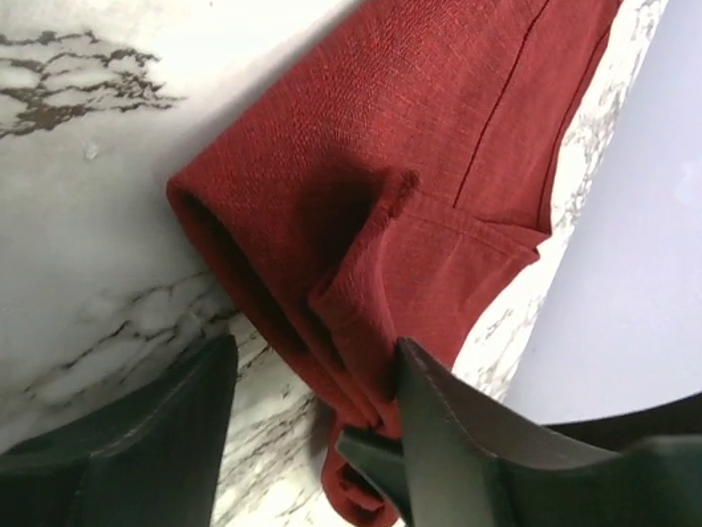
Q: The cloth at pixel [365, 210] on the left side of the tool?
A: no
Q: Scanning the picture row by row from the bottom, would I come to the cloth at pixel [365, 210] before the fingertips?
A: no
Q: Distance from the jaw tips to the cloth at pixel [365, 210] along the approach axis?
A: 4.2 centimeters
